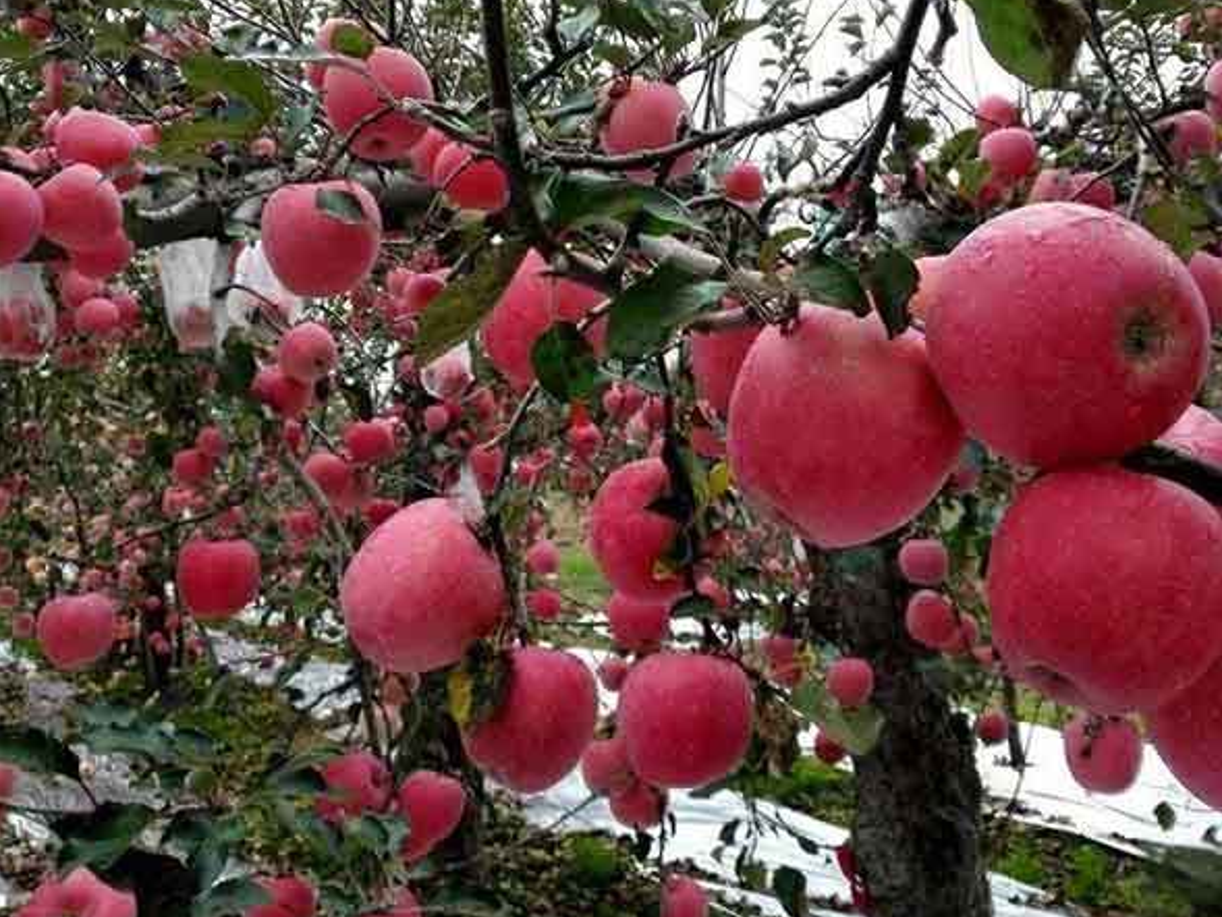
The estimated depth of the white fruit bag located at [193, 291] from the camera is 120 cm.
